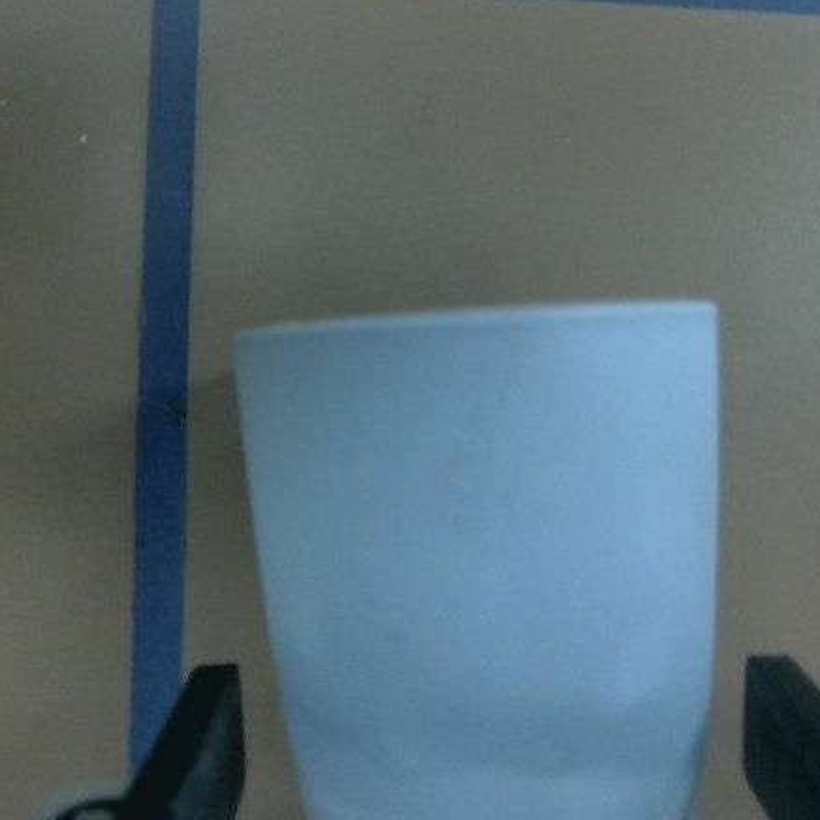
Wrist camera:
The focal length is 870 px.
Where's the cup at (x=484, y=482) relative to you, gripper frame, all three ways, in centimetres? Leave out the unit. Positive means left and down and forward.

(0.1, -3.8, 0.2)

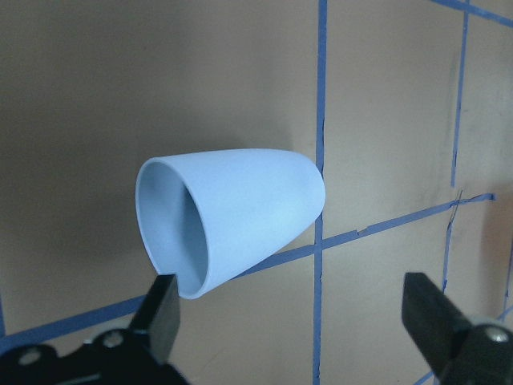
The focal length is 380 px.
Where's the cup relative to you, gripper frame, all three ways, in centimetres? Leave out the unit. Use signs: + is left and down and forward.

(3.4, -2.3, 2.7)

